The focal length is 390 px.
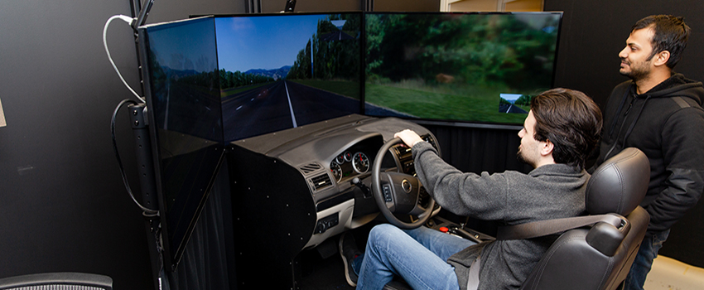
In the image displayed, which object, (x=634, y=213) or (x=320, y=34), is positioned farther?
(x=320, y=34)

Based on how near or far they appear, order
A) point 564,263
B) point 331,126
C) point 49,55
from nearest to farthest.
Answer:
1. point 564,263
2. point 49,55
3. point 331,126

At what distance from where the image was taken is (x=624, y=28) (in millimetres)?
2672

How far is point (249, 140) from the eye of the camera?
208 cm

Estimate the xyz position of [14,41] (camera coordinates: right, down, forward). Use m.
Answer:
(-1.22, -0.38, 1.42)

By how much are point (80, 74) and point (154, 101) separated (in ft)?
3.23

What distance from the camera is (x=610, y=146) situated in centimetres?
192

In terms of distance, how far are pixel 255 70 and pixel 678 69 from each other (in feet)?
8.67

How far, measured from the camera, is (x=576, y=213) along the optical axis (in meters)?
1.19

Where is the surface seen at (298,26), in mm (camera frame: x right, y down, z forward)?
(-314, -700, 2311)

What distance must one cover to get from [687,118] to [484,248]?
102 centimetres

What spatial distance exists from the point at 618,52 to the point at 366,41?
1.74 metres

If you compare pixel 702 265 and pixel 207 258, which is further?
pixel 702 265

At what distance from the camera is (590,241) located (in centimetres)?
97

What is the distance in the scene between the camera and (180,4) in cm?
203

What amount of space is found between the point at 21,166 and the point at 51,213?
0.74 ft

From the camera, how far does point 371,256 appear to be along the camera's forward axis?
158 centimetres

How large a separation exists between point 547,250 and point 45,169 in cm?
184

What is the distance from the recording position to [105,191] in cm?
177

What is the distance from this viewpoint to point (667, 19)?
173 cm

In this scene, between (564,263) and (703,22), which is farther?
(703,22)

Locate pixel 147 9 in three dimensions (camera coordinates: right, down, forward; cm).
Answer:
(-48, -32, 92)

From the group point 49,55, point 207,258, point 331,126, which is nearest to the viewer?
point 49,55
